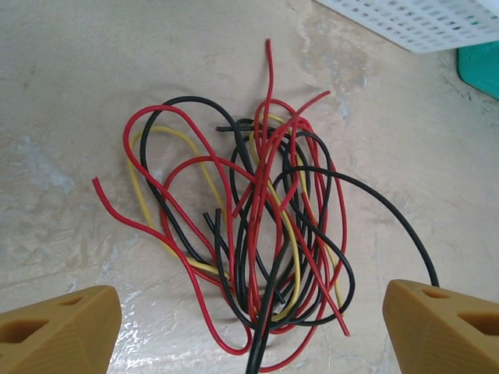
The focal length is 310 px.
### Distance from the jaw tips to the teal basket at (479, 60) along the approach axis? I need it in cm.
Around 29.1 cm

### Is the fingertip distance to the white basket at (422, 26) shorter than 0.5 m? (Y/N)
Y

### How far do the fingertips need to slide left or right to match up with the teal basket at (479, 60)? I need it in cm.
25.3 cm right

